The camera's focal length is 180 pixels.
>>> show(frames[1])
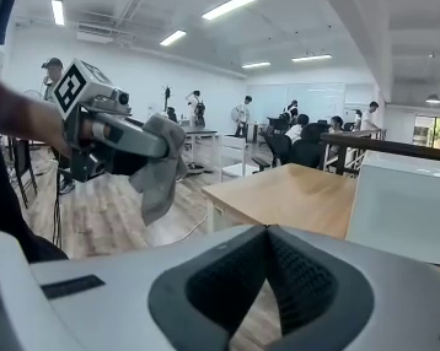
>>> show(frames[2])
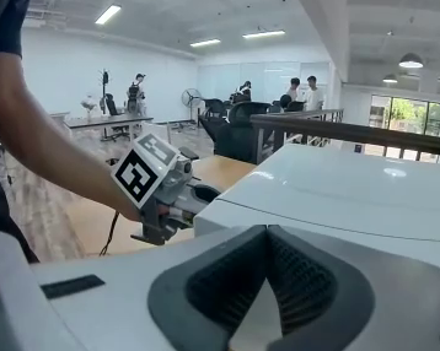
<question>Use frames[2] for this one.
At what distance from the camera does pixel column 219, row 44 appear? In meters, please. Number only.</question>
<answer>5.44</answer>
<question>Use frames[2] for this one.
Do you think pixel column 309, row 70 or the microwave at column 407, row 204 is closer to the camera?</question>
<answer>microwave at column 407, row 204</answer>
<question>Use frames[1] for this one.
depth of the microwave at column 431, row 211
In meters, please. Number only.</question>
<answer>0.27</answer>
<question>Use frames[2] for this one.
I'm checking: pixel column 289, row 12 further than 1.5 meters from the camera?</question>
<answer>yes</answer>
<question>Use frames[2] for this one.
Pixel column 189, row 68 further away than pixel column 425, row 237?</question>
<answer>yes</answer>
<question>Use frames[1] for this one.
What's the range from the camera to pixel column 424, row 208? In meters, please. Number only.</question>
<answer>0.29</answer>
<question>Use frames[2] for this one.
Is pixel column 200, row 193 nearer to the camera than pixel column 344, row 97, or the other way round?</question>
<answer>pixel column 200, row 193</answer>
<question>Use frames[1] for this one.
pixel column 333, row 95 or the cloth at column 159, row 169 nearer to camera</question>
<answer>cloth at column 159, row 169</answer>
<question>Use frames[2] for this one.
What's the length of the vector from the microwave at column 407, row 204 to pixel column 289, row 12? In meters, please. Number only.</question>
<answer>5.81</answer>
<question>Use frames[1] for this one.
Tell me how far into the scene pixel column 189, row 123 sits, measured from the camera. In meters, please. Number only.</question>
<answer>6.14</answer>
